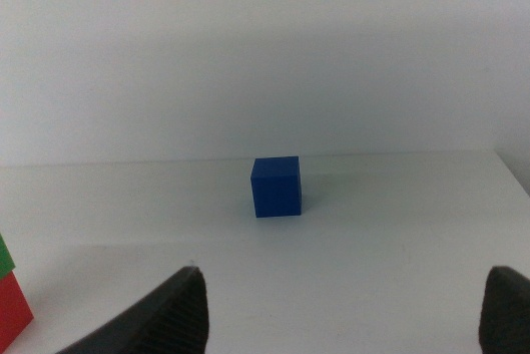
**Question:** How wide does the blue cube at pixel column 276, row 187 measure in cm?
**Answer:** 5.3 centimeters.

